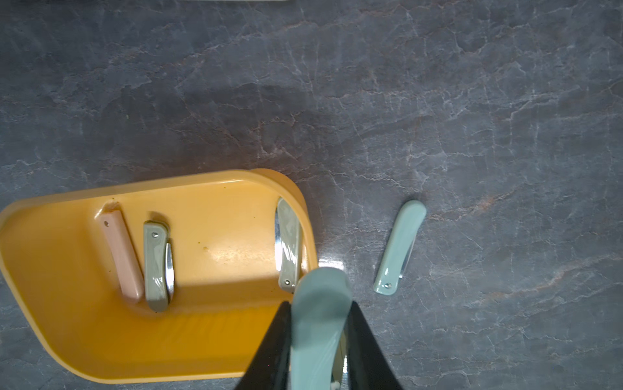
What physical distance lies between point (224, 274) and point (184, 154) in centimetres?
12.3

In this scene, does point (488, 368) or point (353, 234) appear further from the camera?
point (488, 368)

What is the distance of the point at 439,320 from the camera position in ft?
0.798

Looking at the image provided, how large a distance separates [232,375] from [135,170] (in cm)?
21.1

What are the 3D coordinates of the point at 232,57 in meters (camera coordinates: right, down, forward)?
(-0.071, -0.104, 0.186)

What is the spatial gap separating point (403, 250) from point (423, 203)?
0.047 meters

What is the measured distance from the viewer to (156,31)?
18.3 cm

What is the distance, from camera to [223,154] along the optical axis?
20.7 cm

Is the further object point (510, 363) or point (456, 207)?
point (510, 363)

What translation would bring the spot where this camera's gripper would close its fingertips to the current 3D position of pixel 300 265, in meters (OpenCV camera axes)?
(-0.016, 0.021, 0.129)

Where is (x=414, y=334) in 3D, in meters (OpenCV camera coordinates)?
(0.112, 0.154, 0.249)

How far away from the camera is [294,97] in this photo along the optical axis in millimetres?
192

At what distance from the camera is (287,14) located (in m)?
0.176

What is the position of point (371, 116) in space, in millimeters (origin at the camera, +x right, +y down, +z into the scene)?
(48, -60, 193)

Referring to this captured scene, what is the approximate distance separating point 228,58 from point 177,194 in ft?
0.421

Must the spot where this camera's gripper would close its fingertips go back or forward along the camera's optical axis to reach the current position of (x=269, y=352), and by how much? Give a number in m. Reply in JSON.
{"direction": "back", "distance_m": 0.028}

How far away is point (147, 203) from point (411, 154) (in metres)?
0.260

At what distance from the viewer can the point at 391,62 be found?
0.597 feet

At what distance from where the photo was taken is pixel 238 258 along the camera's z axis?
23.0 centimetres

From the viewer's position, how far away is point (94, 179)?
21.8 centimetres

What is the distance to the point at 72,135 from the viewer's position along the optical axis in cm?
20.8

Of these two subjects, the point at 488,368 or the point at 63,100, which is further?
the point at 488,368

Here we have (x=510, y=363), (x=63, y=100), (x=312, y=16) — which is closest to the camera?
(x=312, y=16)

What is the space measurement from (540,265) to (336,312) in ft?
0.860

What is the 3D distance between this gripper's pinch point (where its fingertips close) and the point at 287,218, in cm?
11.8

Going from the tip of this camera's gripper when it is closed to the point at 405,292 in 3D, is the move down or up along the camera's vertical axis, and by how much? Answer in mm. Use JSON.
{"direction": "down", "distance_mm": 53}

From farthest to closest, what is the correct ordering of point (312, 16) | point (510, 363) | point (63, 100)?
1. point (510, 363)
2. point (63, 100)
3. point (312, 16)
